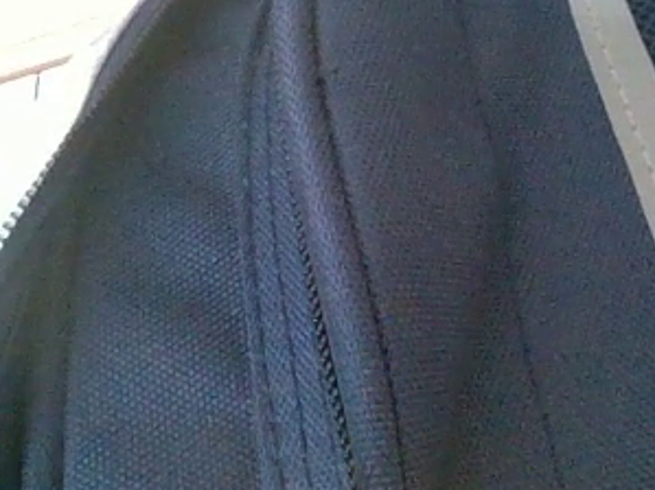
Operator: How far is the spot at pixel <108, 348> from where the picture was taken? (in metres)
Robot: 0.131 m
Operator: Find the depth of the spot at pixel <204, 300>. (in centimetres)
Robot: 13.0 cm
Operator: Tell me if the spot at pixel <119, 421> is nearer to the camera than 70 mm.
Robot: no
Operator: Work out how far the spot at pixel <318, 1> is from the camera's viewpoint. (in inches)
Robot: 4.8 in
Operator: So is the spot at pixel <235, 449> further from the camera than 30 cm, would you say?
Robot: no
